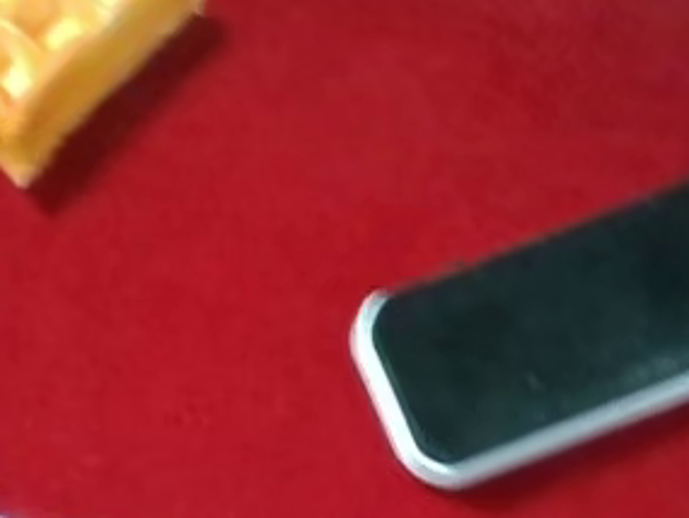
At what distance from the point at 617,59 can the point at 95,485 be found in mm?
221

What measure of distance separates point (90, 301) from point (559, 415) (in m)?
0.147

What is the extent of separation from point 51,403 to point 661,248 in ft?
0.616

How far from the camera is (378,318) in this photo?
424 mm

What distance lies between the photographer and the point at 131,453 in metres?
0.433

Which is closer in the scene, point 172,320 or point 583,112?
point 172,320

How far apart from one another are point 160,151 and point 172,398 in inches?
3.22

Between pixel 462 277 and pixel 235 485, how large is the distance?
92mm

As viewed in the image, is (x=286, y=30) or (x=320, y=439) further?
(x=286, y=30)

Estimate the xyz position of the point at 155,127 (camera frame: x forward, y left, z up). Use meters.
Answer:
(0.471, 0.060, 0.042)

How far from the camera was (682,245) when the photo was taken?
17.20 inches

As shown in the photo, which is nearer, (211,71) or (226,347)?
(226,347)

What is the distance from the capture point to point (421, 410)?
1.355 feet

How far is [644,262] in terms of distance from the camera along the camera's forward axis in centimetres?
43.4

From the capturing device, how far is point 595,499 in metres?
0.439

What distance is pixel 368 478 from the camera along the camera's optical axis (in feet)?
1.428

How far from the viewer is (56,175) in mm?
462

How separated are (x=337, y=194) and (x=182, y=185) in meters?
0.049

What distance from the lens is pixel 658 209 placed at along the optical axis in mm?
441

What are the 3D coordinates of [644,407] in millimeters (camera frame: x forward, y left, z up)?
(427, -88, -44)

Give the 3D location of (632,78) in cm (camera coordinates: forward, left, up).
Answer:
(49.1, -9.4, 5.9)
